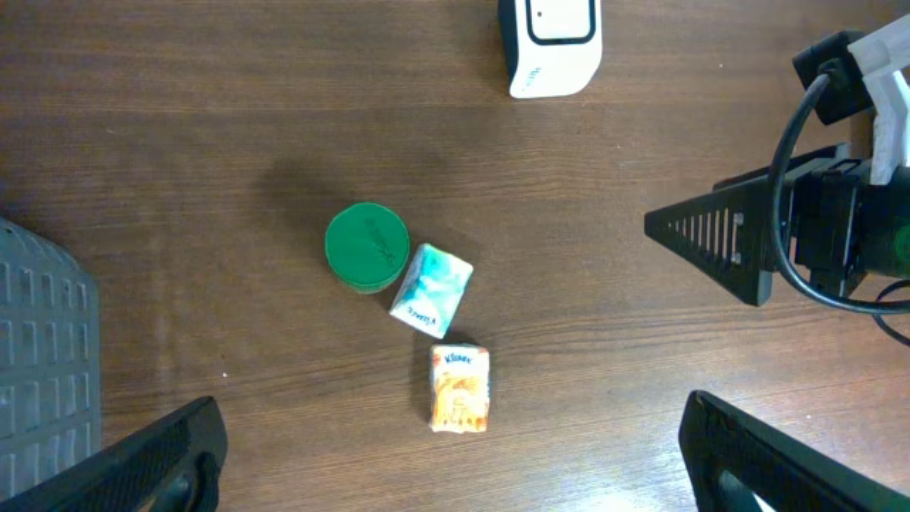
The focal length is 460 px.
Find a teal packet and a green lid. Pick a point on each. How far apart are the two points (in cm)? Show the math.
Teal packet: at (437, 276), depth ≈ 42.1 cm
Green lid: at (367, 241), depth ≈ 36.3 cm
Difference across the image ≈ 6.0 cm
Depth difference = 42.1 - 36.3 = 5.8 cm
Straight-line distance = √(difference across the image² + depth difference²) = √(6.0² + 5.8²) = 8.3 cm
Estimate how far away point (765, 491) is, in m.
0.07
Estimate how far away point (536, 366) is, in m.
0.46
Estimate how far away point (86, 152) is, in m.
0.41
